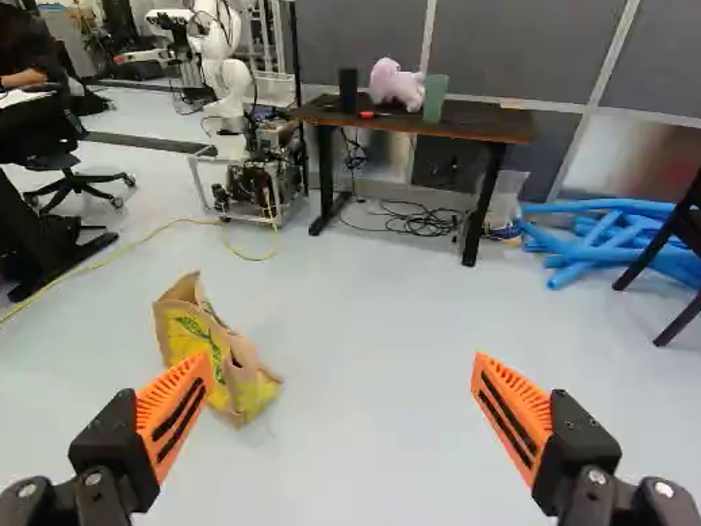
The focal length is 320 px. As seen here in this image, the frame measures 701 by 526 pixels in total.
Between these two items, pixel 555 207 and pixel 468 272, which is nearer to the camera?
pixel 468 272

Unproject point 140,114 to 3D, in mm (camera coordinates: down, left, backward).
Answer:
(-1812, 2573, -4059)

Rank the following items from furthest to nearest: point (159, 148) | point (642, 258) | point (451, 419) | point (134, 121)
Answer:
1. point (134, 121)
2. point (159, 148)
3. point (642, 258)
4. point (451, 419)

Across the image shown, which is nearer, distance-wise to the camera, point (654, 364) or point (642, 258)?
point (654, 364)

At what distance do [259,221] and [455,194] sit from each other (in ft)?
3.951

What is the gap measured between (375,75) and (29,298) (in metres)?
1.888

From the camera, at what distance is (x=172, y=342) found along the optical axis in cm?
105.9

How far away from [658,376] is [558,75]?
1.381 metres

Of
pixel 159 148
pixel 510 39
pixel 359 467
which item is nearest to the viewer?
pixel 359 467

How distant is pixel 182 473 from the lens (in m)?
0.851

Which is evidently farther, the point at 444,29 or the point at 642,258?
the point at 444,29

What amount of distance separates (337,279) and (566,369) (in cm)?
98.9

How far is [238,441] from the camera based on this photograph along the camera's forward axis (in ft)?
3.044

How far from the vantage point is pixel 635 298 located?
1482 millimetres

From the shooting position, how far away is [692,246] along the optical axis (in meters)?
1.128

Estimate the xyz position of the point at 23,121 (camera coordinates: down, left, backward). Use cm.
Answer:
(-51.5, 118.3, -116.5)

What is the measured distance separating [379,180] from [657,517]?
218.0cm

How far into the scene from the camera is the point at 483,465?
0.895 meters

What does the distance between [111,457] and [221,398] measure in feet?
3.130

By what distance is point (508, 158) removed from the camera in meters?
1.849

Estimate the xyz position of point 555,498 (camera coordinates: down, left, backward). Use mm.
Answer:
(82, -72, -107)

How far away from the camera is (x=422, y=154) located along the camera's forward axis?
1.998m

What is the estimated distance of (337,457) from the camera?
35.51 inches
